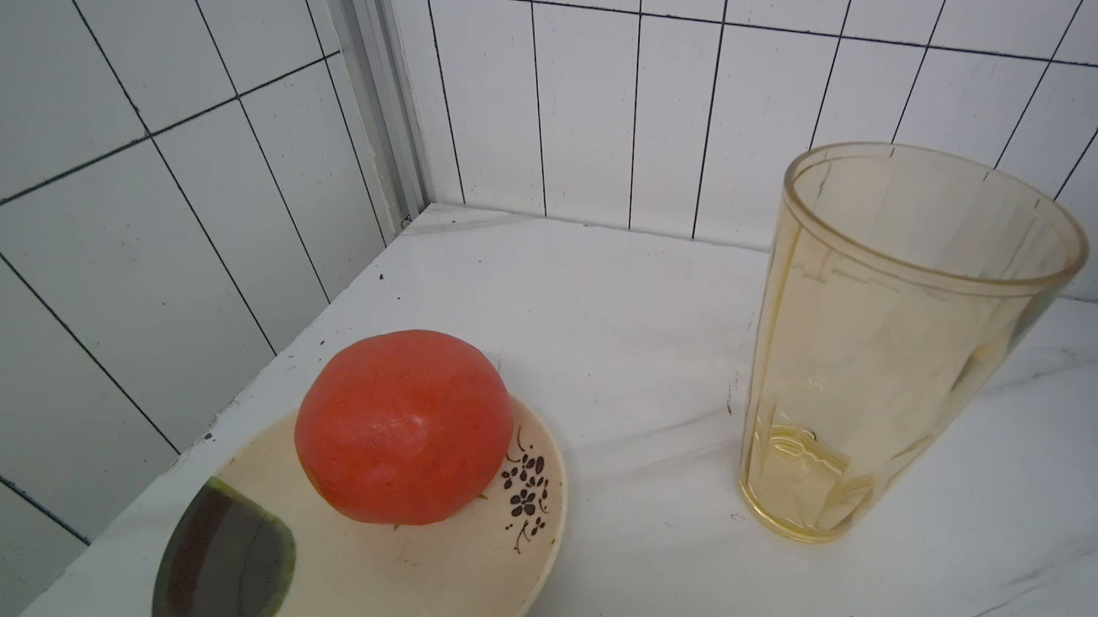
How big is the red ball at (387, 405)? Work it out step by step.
Physical span ≈ 7.2 cm
Edges: (344, 349), (464, 505)
Apparent span = √((464 - 344)² + (505 - 349)²) = 197 px
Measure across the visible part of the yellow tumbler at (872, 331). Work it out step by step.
Physical span ≈ 7.2 cm
Edges: (772, 247), (964, 408)
Apparent span = √((964 - 772)² + (408 - 247)²) = 251 px
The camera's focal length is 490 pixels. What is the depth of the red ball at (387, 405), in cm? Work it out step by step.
Distance from the camera = focal length · physical span / apparent span = 490 · 7.2 / 197 = 17.9 cm
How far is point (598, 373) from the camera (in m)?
0.281
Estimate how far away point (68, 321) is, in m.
0.228
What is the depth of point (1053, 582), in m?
0.212
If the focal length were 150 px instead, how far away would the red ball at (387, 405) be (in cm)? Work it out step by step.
Distance from the camera = focal length · physical span / apparent span = 150 · 7.2 / 197 = 5.5 cm
